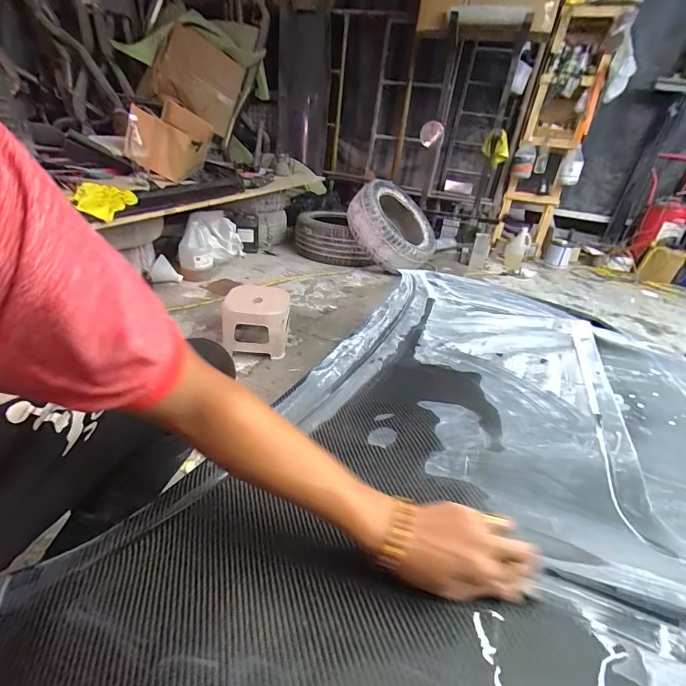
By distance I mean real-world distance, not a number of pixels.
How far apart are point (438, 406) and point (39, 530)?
573 mm

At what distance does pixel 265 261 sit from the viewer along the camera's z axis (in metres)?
2.20

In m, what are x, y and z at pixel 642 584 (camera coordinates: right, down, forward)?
(0.318, 0.257, 0.378)

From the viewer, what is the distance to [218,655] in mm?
320

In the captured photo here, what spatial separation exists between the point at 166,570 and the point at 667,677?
49.2cm

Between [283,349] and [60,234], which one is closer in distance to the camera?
[60,234]

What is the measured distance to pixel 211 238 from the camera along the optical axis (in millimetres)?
1920

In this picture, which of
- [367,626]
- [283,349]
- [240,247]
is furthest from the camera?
[240,247]

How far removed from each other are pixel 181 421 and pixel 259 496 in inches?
7.05

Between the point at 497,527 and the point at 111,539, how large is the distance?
429 millimetres

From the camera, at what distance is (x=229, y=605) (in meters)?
0.36

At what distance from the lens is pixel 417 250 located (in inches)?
80.33

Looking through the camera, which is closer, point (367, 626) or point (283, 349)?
point (367, 626)

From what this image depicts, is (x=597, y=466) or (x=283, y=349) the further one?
(x=283, y=349)

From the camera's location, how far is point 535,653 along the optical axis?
324 mm

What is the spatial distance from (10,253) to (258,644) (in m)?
0.37

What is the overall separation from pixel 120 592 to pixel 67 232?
0.36 metres

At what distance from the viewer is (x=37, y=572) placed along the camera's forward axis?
0.38 metres

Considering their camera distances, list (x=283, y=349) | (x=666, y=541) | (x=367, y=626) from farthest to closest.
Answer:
(x=283, y=349) > (x=666, y=541) > (x=367, y=626)

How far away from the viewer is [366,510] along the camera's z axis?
0.35m

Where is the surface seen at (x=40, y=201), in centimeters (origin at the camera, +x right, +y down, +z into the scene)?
(-15.7, -7.3, 18.5)

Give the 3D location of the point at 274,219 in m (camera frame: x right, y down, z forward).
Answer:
(-0.471, -0.845, 2.440)

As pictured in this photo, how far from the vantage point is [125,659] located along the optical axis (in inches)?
12.57
